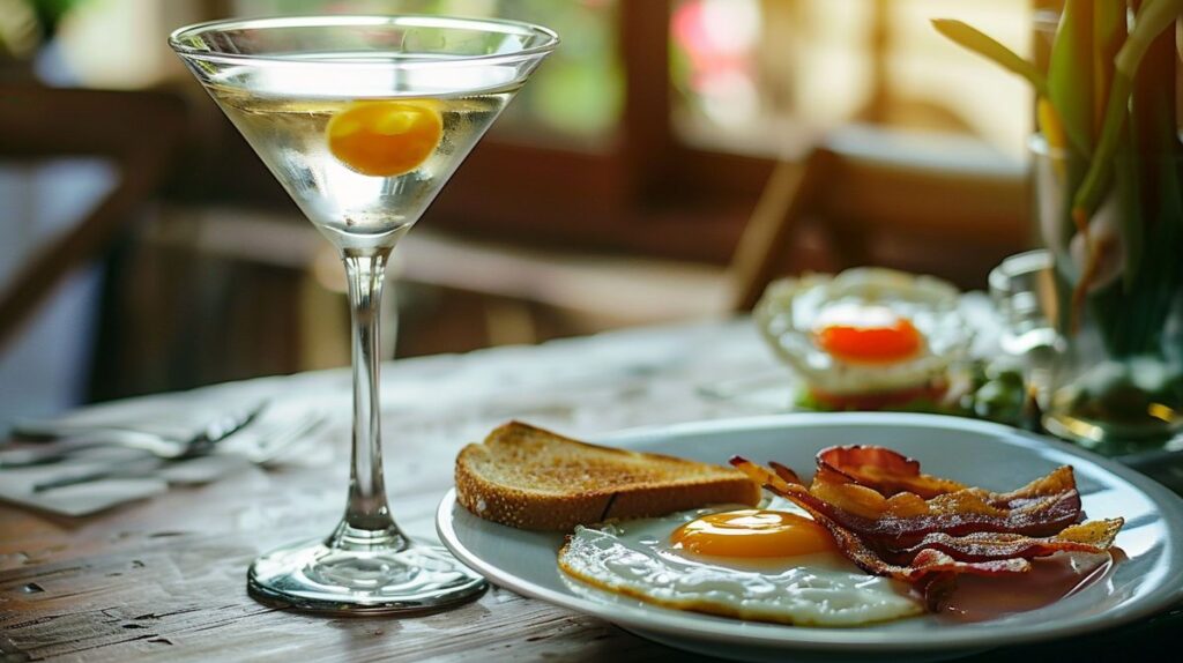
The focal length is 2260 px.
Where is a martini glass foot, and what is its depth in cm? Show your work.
Location: (361, 578)
Edges: (247, 575), (484, 580)
Apparent size = sqrt((484 - 247)^2 + (580 - 575)^2) = 237 px
Real size: about 7.2 cm
Depth = focal length * real size / apparent size = 2260 * 7.2 / 237 = 68.7 cm
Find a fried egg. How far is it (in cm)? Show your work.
Location: (736, 568)
Edges: (565, 544), (917, 597)
Apparent size = sqrt((917 - 565)^2 + (597 - 544)^2) = 356 px
Real size: about 10.1 cm
Depth = focal length * real size / apparent size = 2260 * 10.1 / 356 = 64.1 cm
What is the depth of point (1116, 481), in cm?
71.0
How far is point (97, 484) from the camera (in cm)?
80.0
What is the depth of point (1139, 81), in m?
0.798
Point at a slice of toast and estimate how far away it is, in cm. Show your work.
Location: (583, 481)
Edges: (455, 474), (758, 491)
Apparent size = sqrt((758 - 455)^2 + (491 - 474)^2) = 303 px
Real size: about 9.5 cm
Depth = focal length * real size / apparent size = 2260 * 9.5 / 303 = 70.9 cm
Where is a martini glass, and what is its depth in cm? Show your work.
Location: (363, 196)
Edges: (363, 16), (363, 608)
Apparent size = 608 - 16 = 592 px
Real size: about 17.8 cm
Depth = focal length * real size / apparent size = 2260 * 17.8 / 592 = 68.0 cm
